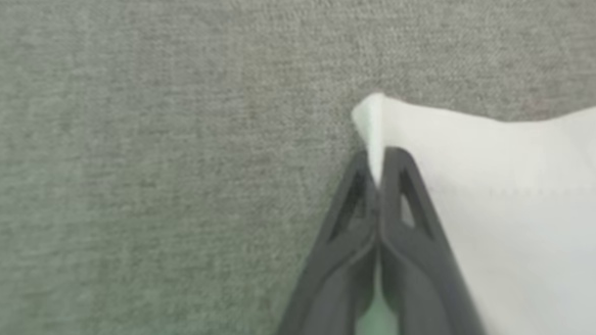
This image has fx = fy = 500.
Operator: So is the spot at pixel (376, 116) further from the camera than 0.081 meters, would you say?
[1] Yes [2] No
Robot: 1
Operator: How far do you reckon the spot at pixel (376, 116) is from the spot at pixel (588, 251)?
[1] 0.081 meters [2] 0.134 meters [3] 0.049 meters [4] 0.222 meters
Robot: 3
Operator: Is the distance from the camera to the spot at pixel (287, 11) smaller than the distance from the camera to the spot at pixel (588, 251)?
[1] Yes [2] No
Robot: 2
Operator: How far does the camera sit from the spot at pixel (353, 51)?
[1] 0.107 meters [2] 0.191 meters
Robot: 1
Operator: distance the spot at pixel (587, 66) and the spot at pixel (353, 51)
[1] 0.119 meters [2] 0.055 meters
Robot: 2
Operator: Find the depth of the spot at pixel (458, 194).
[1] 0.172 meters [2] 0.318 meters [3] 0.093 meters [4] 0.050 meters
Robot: 3
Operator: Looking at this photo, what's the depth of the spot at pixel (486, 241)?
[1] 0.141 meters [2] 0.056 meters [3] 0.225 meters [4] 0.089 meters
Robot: 4
